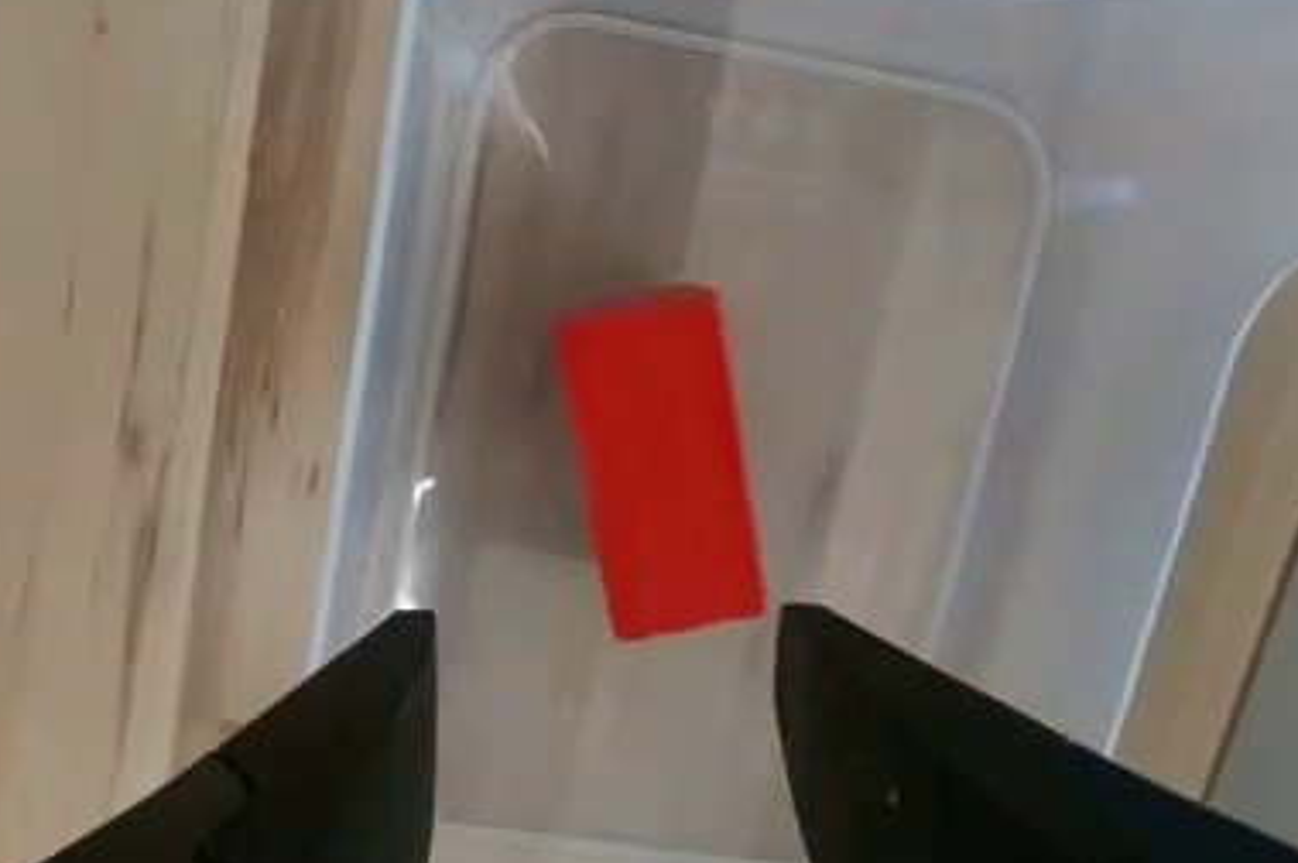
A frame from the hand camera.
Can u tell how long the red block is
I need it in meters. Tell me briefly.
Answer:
0.061m, roughly.
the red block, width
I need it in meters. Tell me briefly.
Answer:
The red block: about 0.029m.
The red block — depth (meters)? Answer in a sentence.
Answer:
The depth is 0.192m.
